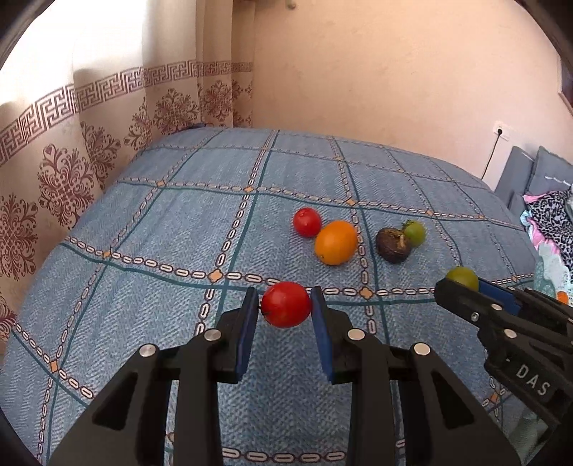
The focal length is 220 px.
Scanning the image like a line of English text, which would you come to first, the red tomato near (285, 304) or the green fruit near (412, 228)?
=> the red tomato
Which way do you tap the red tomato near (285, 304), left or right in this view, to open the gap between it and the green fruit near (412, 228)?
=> left
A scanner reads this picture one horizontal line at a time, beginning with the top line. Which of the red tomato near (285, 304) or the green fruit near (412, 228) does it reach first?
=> the green fruit
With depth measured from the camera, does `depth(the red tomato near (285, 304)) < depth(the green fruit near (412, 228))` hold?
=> yes
